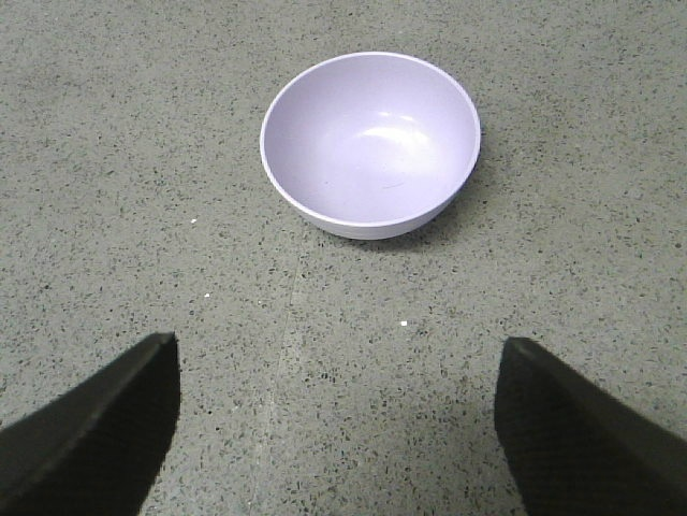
the spot at (488, 320) vs the spot at (620, 470), which is further away
Format: JSON
=> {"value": "spot at (488, 320)"}
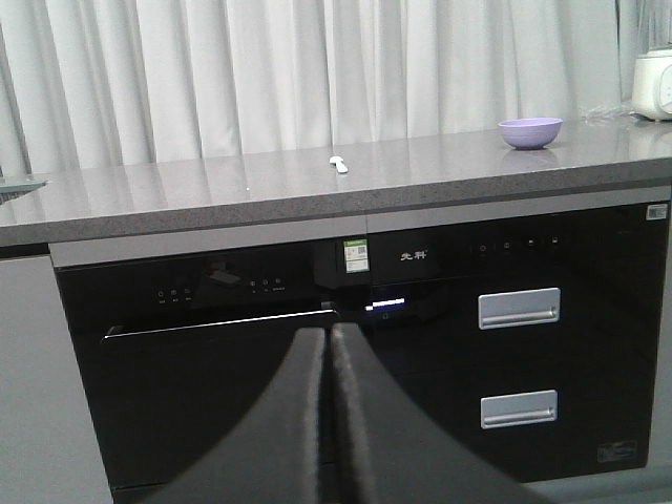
the spot at (64, 92) vs the spot at (351, 404), which is further away
Format: JSON
=> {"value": "spot at (64, 92)"}
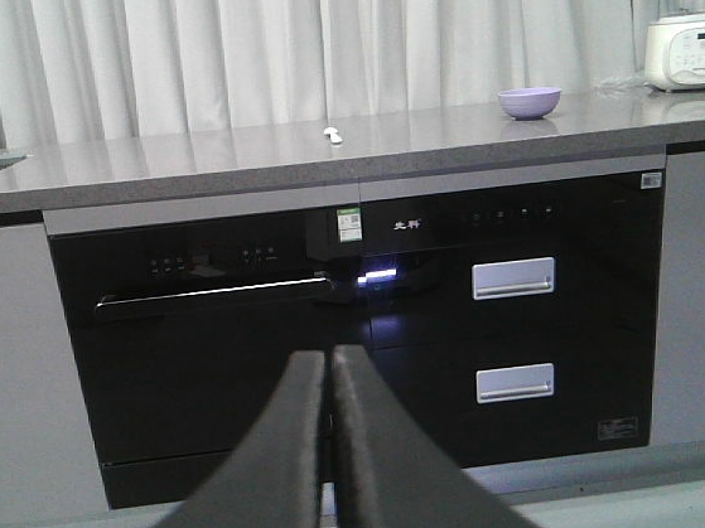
the spot at (54, 240) vs the spot at (218, 429), which is further away
Format: JSON
=> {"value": "spot at (218, 429)"}
